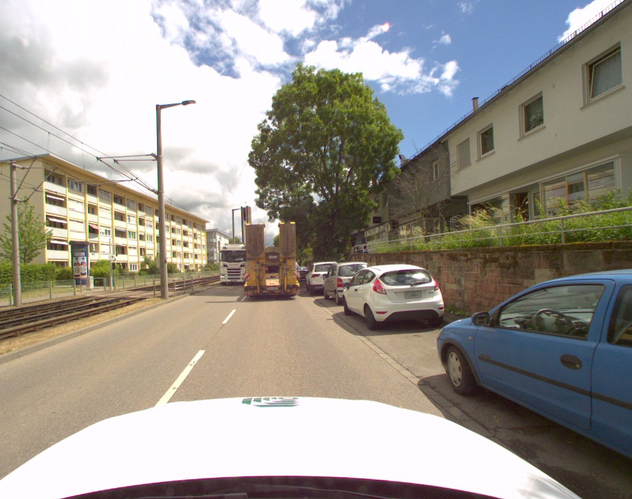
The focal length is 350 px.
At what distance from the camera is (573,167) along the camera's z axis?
13.1m

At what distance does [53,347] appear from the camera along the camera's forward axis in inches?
243

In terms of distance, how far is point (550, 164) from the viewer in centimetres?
1457

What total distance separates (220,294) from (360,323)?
12539 mm

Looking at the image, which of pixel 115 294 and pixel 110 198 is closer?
pixel 115 294

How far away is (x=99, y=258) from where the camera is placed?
4463 centimetres

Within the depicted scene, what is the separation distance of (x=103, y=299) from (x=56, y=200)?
29.5 m

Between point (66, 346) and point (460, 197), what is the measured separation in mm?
19020

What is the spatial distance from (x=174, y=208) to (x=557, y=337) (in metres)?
74.7

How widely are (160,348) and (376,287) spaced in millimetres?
4748

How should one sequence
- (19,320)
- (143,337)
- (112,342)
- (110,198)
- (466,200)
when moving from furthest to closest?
(110,198)
(466,200)
(19,320)
(143,337)
(112,342)

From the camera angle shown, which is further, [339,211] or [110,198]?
[110,198]

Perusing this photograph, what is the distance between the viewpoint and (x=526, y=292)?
346 centimetres

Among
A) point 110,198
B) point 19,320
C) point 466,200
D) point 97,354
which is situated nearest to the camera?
point 97,354

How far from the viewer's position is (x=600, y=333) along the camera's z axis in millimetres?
2702

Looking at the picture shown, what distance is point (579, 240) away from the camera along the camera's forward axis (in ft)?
19.7

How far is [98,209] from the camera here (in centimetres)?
4580

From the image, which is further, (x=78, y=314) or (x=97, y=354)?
(x=78, y=314)

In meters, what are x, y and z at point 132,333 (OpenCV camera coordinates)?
(-4.46, 1.99, 7.77)

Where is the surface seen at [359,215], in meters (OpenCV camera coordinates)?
(2.84, -2.29, 25.26)

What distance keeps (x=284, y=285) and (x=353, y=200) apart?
11.8 metres

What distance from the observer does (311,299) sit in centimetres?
1559

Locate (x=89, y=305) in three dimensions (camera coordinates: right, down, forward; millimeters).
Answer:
(-11623, 2829, 16167)
